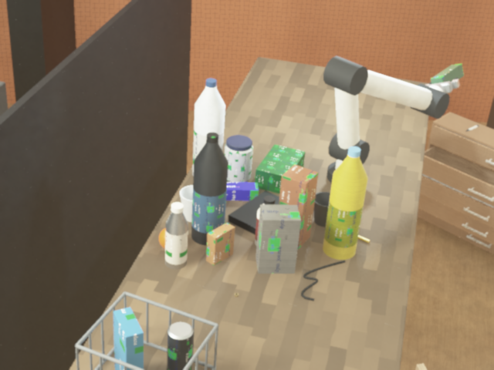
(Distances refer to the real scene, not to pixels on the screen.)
Input: How far does pixel (203, 228) sit from pixel (253, 179)? Tell me briefly.
Output: Close to 1.2 ft.
Input: If you stretched a string from the box seen at (277, 166) straight to the bottle seen at (176, 238), how long would it be? Tell me briefly.
Output: 1.7 ft or so.
Input: Give me the depth of the bottle seen at (176, 238). Answer in a sentence.
Output: I'd say 6.6 ft.
Input: Depth to the box seen at (277, 166), please. Answer in a sentence.
Output: The box seen at (277, 166) sits about 7.9 ft away.
